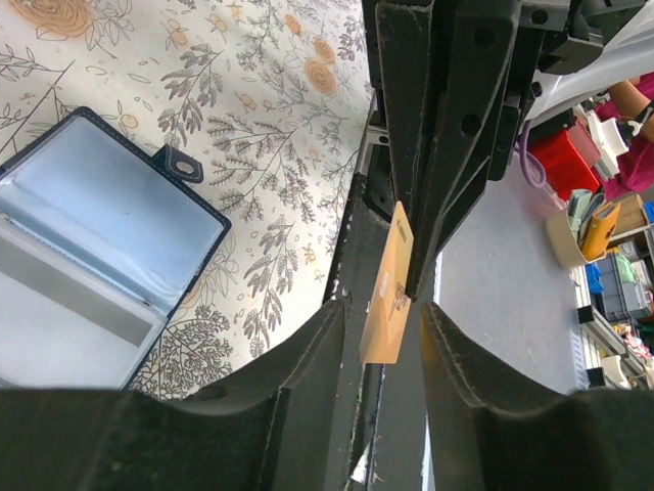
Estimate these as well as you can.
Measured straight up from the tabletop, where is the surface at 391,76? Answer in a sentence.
Its height is 16.6 centimetres.
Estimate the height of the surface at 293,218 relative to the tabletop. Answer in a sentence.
It's 0.0 centimetres up.
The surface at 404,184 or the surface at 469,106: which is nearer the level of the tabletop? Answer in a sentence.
It's the surface at 404,184.
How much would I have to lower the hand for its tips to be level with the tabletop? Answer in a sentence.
I'd estimate 14.8 centimetres.
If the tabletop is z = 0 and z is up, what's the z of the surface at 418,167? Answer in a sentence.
It's 15.6 centimetres up.
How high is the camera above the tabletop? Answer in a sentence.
The camera is at 24.4 centimetres.
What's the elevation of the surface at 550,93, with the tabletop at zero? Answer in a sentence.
It's 17.3 centimetres up.
